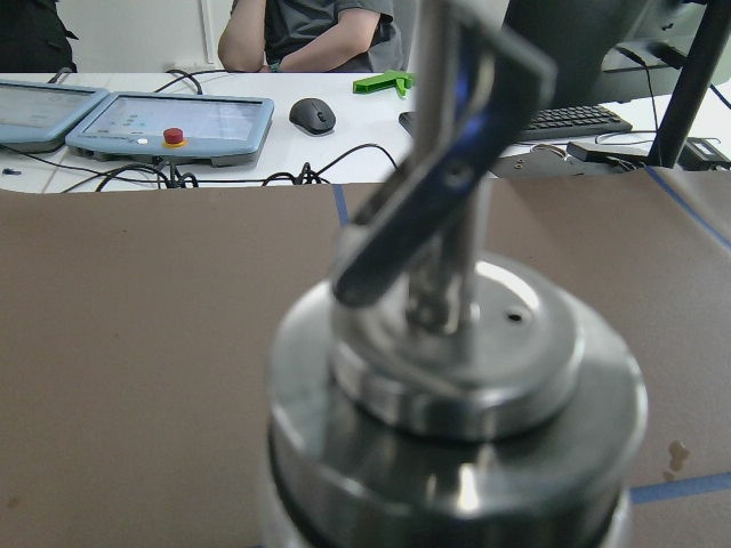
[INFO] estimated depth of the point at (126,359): 384 mm
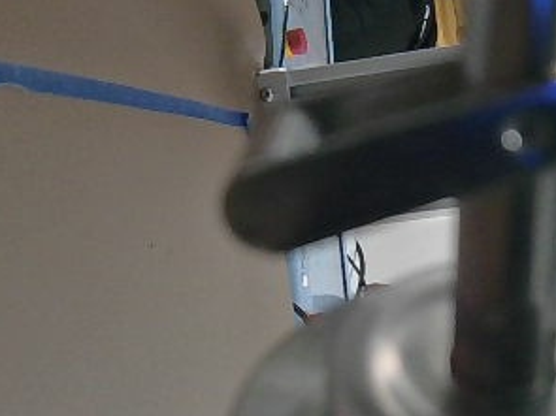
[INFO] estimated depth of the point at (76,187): 386 mm
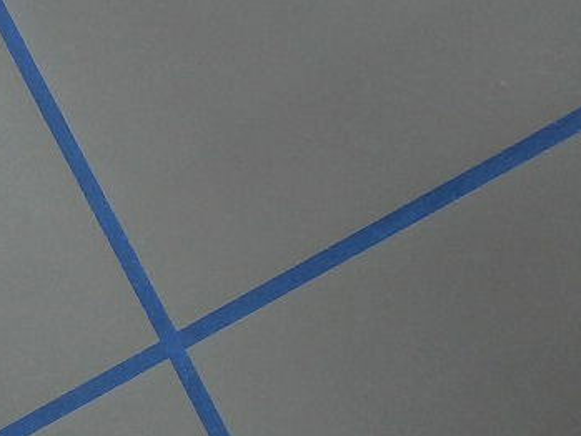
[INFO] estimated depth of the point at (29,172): 409 mm
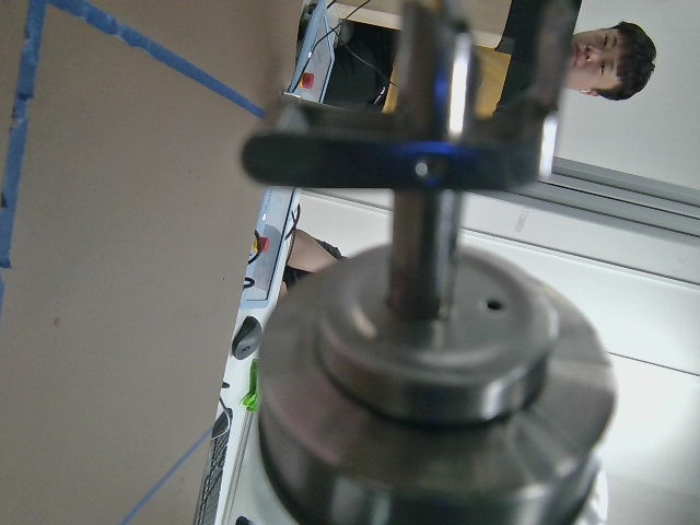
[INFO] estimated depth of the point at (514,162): 107 mm
